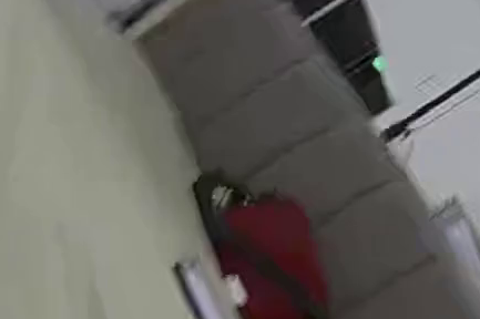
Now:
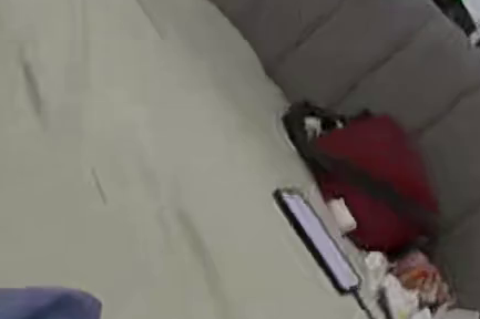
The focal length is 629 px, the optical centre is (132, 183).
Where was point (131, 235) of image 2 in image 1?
[42, 305]
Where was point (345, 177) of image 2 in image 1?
[243, 253]
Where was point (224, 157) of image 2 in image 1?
[134, 223]
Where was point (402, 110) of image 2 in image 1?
[309, 193]
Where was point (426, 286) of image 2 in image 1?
out of view
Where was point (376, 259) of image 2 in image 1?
out of view
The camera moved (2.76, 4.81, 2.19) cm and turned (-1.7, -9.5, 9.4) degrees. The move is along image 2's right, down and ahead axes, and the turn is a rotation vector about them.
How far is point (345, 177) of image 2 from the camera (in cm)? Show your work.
Match in image 1: (243, 253)
Lens distortion: too large to triangulate
Estimated depth ≈ 95.6 cm
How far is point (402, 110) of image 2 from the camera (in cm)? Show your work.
Match in image 1: (309, 193)
Lens distortion: too large to triangulate
Estimated depth ≈ 105.2 cm
